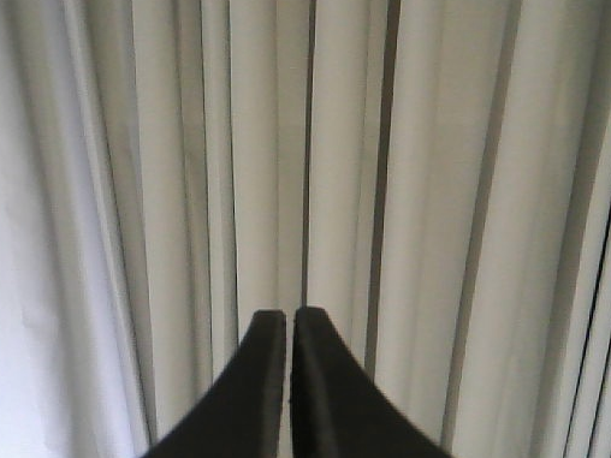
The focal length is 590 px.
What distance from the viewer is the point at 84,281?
34.80 inches

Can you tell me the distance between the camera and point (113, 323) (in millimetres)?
925

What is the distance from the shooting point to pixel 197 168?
34.17 inches

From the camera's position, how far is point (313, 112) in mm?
794

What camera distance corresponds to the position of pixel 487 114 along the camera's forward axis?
839 mm

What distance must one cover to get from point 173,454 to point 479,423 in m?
0.980

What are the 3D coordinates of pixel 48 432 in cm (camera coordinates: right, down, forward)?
(-36.2, 28.7, 85.9)

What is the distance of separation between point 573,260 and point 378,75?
383 millimetres

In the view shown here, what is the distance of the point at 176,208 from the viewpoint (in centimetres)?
86.2

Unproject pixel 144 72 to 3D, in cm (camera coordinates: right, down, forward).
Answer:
(-21.1, -20.6, 77.7)

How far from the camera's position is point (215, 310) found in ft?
2.982

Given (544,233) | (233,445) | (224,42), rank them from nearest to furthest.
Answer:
(233,445) → (224,42) → (544,233)

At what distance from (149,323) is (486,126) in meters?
0.581

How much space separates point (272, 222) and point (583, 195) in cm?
43.1

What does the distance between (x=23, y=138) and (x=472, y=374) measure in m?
0.723

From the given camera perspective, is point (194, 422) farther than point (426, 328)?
No

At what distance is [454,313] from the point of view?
953mm

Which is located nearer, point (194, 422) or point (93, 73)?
point (194, 422)

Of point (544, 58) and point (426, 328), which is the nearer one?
point (544, 58)

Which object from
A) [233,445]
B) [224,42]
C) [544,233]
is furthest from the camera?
[544,233]

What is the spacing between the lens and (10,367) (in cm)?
83.6

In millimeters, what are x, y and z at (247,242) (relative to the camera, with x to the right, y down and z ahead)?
(-82, 19, 849)

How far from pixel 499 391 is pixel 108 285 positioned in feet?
2.009
